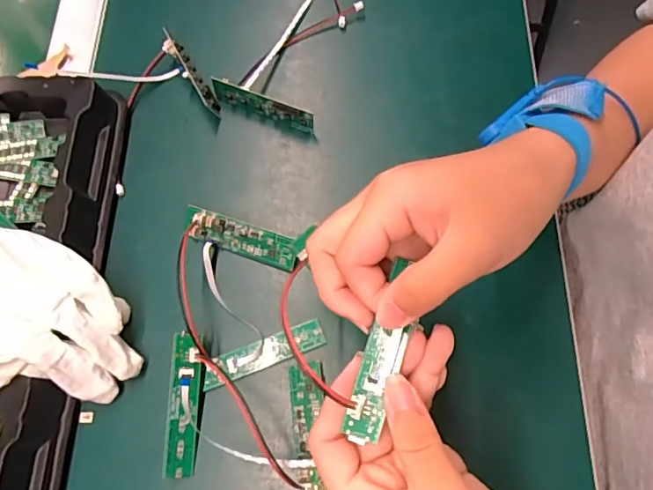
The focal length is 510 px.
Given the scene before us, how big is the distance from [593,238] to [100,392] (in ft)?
1.02

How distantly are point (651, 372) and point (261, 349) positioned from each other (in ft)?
0.70

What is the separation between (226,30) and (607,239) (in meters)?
0.32

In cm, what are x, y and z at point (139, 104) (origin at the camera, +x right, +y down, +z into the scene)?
(-14.5, -10.9, 39.4)

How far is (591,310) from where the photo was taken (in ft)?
1.04

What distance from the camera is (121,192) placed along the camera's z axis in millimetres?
369

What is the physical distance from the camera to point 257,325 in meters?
0.33

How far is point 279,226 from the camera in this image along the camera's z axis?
0.36 metres

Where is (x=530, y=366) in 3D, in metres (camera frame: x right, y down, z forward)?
(0.125, 0.074, 0.312)

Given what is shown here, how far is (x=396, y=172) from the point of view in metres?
0.21

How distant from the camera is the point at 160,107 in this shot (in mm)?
395

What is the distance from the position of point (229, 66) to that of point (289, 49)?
0.164 feet

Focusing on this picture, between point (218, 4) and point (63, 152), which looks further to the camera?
point (218, 4)

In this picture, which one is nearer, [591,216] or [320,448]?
[320,448]

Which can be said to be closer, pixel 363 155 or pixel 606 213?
pixel 606 213

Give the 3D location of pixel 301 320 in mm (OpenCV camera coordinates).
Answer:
(-16, 49, 329)

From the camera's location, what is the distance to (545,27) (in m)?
1.07

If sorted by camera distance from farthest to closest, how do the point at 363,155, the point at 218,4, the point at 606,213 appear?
the point at 218,4 → the point at 363,155 → the point at 606,213

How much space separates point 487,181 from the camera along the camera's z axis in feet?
0.70

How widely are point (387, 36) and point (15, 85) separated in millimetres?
282

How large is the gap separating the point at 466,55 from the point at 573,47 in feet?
3.42

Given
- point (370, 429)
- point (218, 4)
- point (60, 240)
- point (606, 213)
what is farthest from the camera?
point (218, 4)

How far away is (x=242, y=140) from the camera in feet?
1.27
